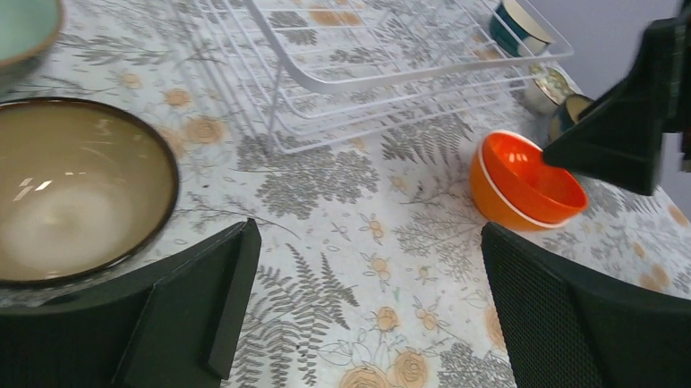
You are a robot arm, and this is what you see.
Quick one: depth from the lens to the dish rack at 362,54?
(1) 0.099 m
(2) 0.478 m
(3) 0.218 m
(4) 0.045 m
(2) 0.478 m

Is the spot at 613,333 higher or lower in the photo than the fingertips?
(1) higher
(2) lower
(2) lower

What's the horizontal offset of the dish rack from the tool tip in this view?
left: 0.012 m

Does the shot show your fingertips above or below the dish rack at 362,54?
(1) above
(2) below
(2) below

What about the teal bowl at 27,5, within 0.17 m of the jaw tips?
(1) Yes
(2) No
(2) No

